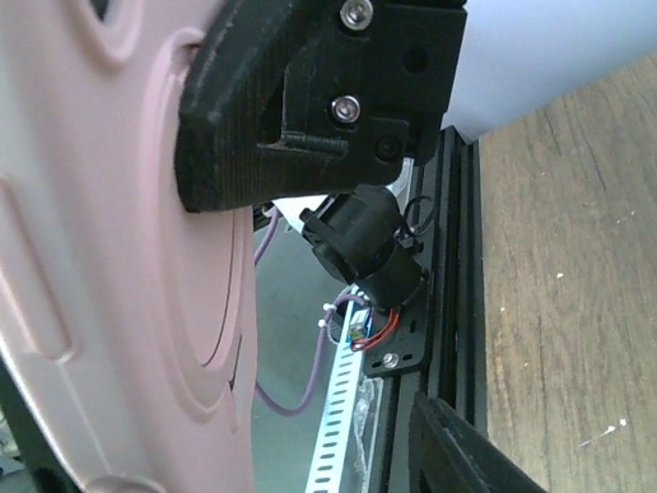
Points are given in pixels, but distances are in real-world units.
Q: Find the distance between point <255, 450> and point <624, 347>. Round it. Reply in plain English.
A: The real-world distance between point <255, 450> and point <624, 347> is approximately 36 centimeters.
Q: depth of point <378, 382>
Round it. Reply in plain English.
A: The depth of point <378, 382> is 48 centimeters.
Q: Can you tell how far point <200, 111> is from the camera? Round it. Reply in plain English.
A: From where the picture was taken, point <200, 111> is about 6 centimeters away.
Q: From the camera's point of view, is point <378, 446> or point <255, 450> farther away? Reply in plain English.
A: Of point <255, 450> and point <378, 446>, the one with the larger depth is point <255, 450>.
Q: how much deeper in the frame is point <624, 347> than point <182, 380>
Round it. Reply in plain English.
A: Subtracting the depth of point <182, 380> from that of point <624, 347> gives 29 centimeters.
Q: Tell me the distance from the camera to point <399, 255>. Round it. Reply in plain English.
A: Point <399, 255> appears at a camera distance of 49 centimeters.
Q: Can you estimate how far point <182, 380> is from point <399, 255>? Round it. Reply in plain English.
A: Point <399, 255> and point <182, 380> are 44 centimeters apart.
